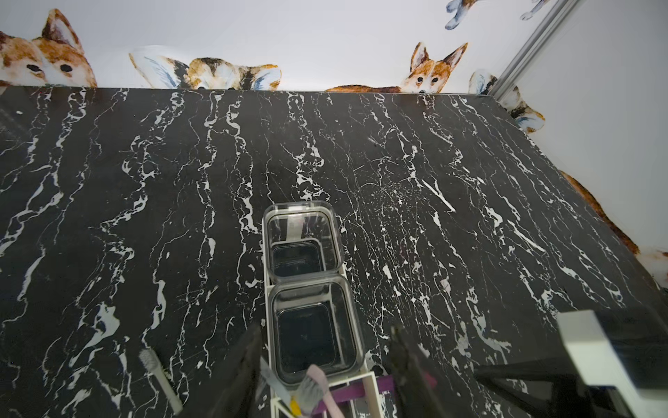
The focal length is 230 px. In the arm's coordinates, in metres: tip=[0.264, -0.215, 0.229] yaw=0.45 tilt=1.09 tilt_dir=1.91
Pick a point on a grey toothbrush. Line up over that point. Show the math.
Grey toothbrush: pixel (147, 354)
Where the gripper would land: (289, 364)
Offset right in the image ≈ -0.148 m
Offset up in the image ≈ 0.007 m
Image right, in the arm's axes = (cos(yaw), sin(yaw)) = (cos(0.45), sin(0.45)) = (0.900, 0.435)
Image up, in the arm's axes = (-sin(yaw), cos(yaw)) = (-0.435, 0.900)
Move = offset right × image right + offset up × image up = -0.148 × (0.900, 0.435) + 0.007 × (-0.435, 0.900) = (-0.136, -0.058) m
New position = tip + move = (0.264, -0.215) + (-0.136, -0.058) = (0.128, -0.273) m
Length of the move = √((-0.136)² + (-0.058)²) = 0.148 m
Already lined up (within 0.02 m)? 0.148 ≥ 0.02, so no
